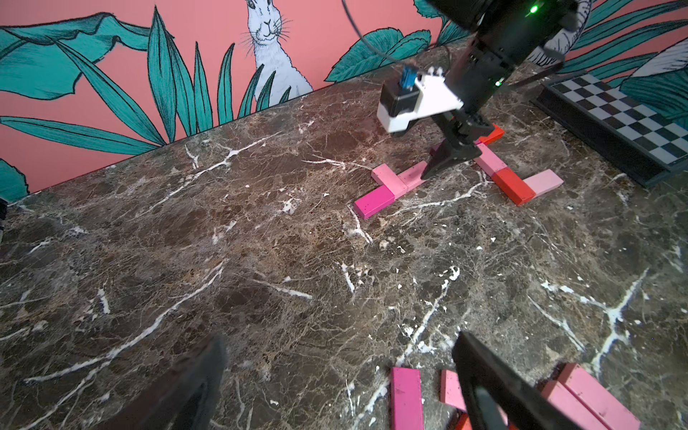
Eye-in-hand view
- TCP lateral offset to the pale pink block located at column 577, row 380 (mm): 253 right
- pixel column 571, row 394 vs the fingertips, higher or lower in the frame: lower
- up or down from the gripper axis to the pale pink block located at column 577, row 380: down
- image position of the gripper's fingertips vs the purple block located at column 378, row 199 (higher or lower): lower
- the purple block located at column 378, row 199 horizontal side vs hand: right
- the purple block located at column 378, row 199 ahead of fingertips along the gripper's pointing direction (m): 0.283
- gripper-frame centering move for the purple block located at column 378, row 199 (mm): 64 right, 71 down
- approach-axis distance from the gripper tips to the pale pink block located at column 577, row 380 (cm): 8.8
